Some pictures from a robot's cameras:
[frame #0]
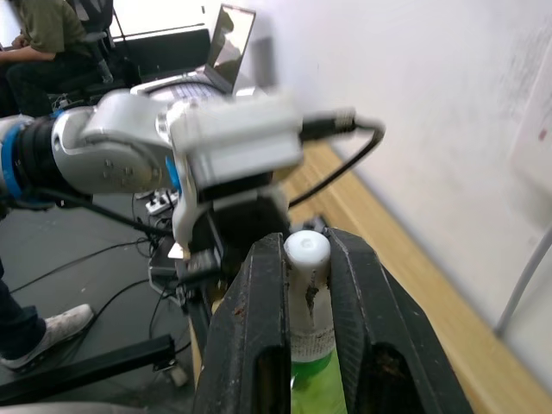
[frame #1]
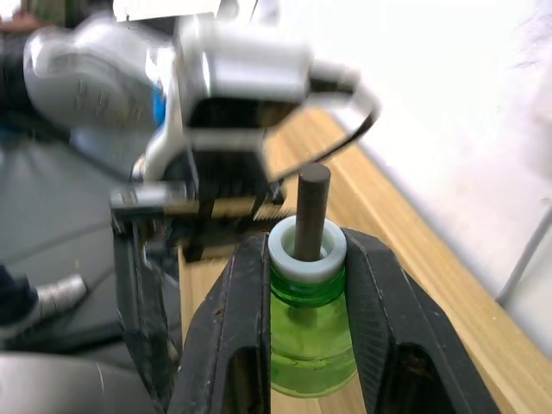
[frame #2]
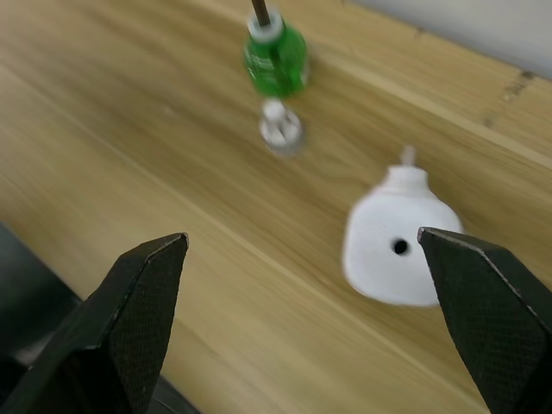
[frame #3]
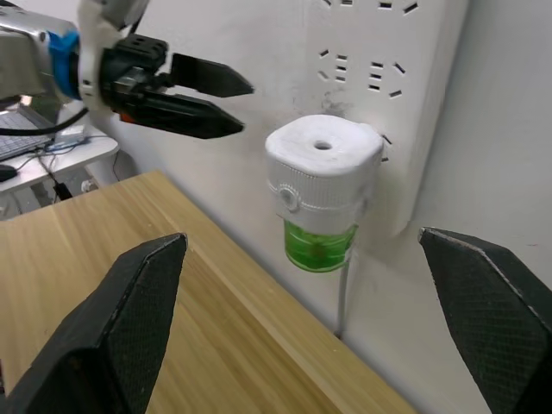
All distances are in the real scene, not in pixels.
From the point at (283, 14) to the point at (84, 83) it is 15.2cm.
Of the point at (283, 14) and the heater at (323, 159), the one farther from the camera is the point at (283, 14).
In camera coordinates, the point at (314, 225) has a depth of 19.5cm.
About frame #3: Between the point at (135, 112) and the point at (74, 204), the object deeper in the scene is the point at (74, 204).
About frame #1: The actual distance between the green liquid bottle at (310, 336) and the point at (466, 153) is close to 31.0cm.
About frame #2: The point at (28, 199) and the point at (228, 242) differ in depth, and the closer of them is the point at (228, 242).
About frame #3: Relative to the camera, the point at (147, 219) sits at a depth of 53.7cm.
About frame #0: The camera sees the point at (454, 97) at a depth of 39.6cm.
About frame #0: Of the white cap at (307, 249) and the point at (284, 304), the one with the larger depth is the white cap at (307, 249).
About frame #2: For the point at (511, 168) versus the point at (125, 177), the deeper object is the point at (125, 177).
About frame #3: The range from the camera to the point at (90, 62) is 22.8cm.
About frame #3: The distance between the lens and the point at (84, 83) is 23.2cm.
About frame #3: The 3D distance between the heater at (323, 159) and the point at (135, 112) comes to 14.6cm.
